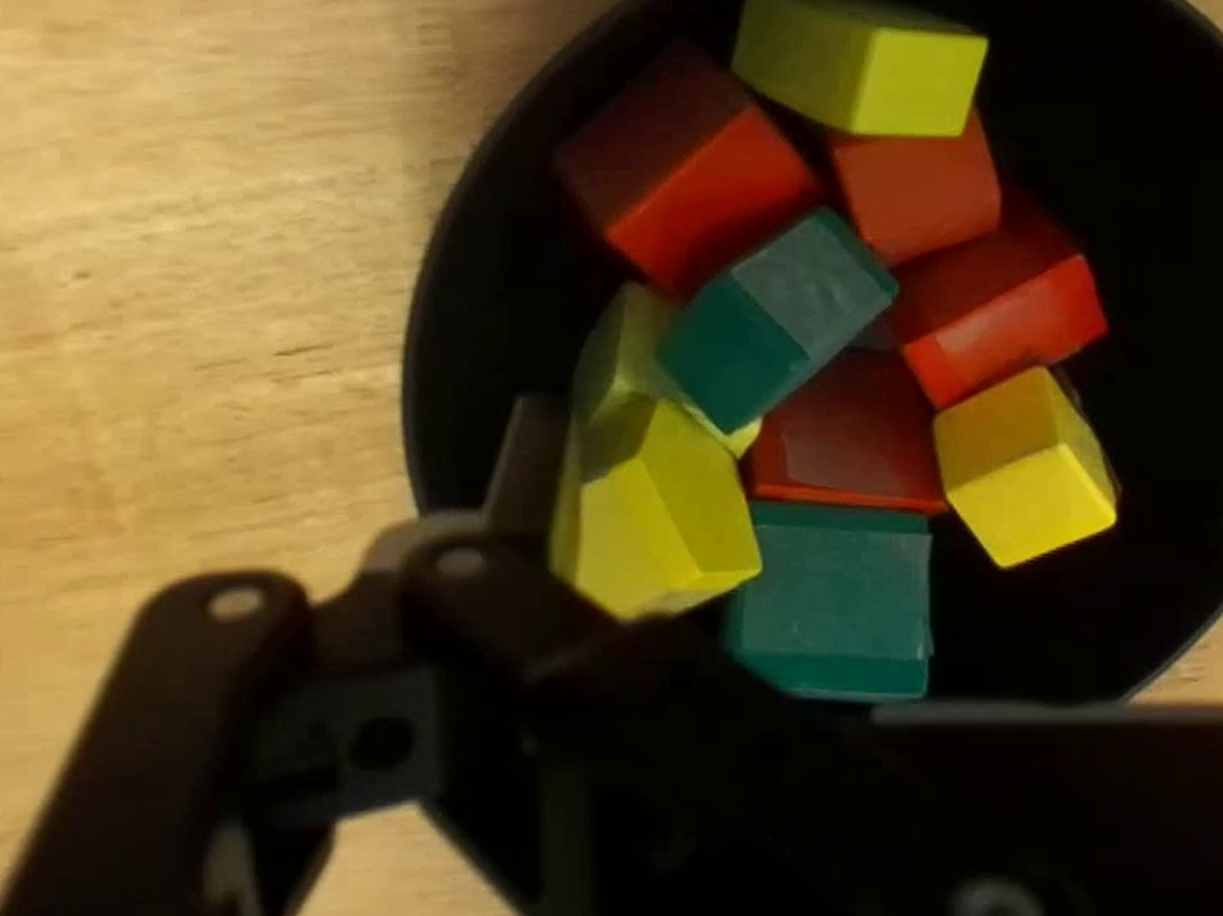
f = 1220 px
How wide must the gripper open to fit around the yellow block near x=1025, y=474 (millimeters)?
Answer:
About 31 mm
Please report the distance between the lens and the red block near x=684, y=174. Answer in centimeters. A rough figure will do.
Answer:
About 22 cm
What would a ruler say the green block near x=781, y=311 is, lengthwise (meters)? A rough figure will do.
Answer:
About 0.04 m
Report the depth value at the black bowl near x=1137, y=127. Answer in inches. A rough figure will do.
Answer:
About 9 in
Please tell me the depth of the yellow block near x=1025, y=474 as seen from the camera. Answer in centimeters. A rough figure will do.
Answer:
About 23 cm
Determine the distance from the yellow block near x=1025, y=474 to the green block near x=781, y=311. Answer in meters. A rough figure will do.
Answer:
About 0.06 m
